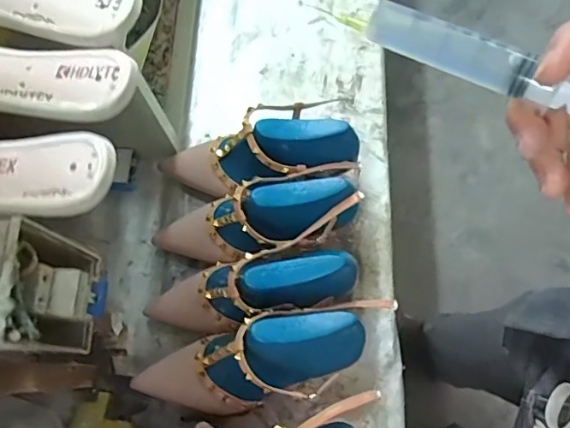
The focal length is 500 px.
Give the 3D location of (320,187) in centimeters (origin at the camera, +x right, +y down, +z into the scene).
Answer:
(3.8, -2.9, 53.6)

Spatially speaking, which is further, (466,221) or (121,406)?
(466,221)

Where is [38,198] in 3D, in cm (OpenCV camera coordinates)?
(-14.7, -0.9, 29.7)

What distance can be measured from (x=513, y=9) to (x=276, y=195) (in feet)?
4.248

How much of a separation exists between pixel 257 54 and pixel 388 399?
0.501 metres

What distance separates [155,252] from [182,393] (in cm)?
18.8

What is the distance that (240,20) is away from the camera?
0.746 metres

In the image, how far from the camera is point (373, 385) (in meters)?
0.593

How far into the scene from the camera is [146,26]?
660 mm

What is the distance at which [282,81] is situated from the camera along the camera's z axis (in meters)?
0.719

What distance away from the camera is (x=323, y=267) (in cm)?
51.2

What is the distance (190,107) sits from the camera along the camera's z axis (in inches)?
27.93

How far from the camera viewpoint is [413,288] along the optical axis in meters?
1.239

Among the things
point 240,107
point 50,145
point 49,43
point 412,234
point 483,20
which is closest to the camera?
point 50,145

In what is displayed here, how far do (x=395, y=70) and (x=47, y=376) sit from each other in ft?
3.925

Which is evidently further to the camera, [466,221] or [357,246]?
[466,221]

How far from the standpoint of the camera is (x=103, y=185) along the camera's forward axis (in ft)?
0.974

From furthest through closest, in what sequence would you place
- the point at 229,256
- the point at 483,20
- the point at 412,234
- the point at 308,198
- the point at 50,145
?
the point at 483,20 → the point at 412,234 → the point at 229,256 → the point at 308,198 → the point at 50,145

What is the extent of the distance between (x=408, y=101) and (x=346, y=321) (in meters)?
1.051

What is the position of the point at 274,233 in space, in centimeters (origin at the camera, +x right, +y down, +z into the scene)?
(-1.2, 2.1, 54.5)

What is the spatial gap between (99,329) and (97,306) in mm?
205

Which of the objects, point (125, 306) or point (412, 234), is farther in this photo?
point (412, 234)

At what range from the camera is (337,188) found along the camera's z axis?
0.531 m
